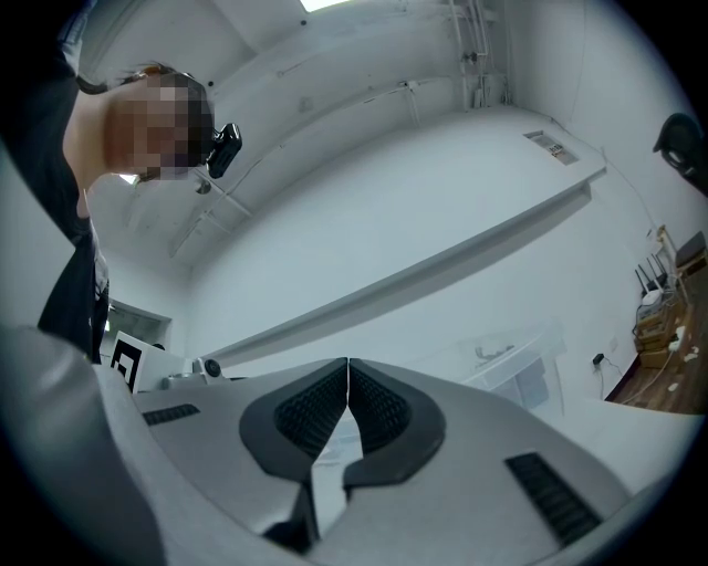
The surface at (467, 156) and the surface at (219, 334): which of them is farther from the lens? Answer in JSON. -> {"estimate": "surface at (219, 334)"}
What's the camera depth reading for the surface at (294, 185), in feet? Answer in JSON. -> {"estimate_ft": 5.8}
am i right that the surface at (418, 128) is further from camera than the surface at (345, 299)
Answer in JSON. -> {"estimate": true}
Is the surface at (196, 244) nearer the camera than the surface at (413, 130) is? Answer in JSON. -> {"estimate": false}
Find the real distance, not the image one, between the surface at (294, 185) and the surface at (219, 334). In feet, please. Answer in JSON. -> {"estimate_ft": 6.0}
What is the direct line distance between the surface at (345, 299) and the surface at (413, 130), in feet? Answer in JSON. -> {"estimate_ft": 6.3}
